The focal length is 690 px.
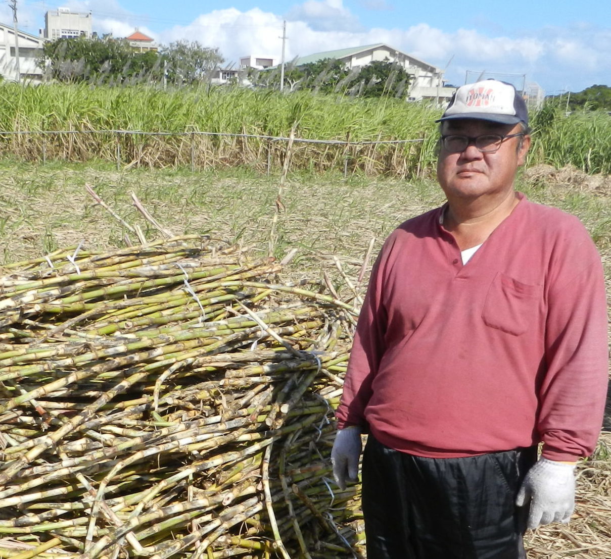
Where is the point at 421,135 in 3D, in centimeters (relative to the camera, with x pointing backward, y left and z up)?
(-1067, -181, 224)

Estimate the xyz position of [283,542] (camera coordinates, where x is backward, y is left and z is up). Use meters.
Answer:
(-2.24, 0.07, -0.86)

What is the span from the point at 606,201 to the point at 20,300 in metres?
8.48

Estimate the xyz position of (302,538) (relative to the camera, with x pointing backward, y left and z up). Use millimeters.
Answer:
(-2191, 10, -826)

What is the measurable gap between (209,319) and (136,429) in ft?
1.72

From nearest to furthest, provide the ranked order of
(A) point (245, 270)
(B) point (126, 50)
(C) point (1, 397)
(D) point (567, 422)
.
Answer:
(D) point (567, 422) < (C) point (1, 397) < (A) point (245, 270) < (B) point (126, 50)

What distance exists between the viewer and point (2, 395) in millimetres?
2000

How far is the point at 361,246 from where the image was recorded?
18.6 feet

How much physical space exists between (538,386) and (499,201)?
44 cm

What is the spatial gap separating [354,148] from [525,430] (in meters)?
9.07

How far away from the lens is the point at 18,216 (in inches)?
216

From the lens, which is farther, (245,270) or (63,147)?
(63,147)

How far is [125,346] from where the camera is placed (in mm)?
2006

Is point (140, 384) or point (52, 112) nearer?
point (140, 384)

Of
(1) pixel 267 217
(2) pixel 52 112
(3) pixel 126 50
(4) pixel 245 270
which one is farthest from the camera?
(3) pixel 126 50

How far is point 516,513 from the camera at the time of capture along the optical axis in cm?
161

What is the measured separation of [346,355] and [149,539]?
2.97 ft

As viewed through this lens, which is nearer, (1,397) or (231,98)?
(1,397)

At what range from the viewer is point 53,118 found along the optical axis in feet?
31.8

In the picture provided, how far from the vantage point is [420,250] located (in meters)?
1.68

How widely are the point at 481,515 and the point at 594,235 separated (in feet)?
18.3

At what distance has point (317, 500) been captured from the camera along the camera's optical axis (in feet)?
7.66

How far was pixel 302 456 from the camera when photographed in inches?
92.5
